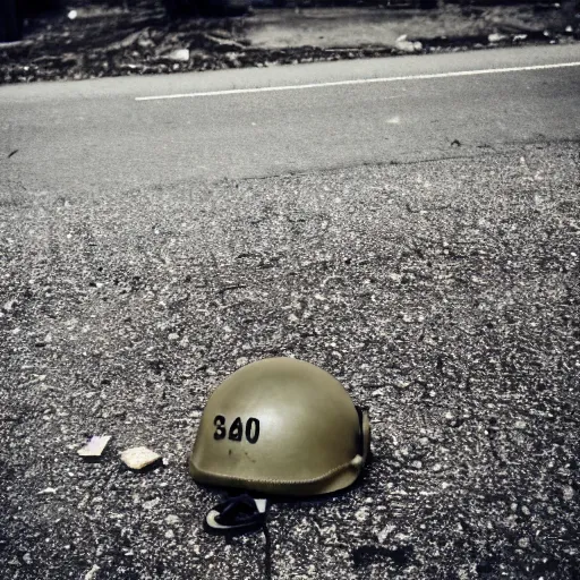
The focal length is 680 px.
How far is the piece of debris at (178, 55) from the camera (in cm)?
1006.2
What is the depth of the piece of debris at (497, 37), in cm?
1048.4
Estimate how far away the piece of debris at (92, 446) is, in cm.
315.4
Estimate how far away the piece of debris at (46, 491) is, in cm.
294.1
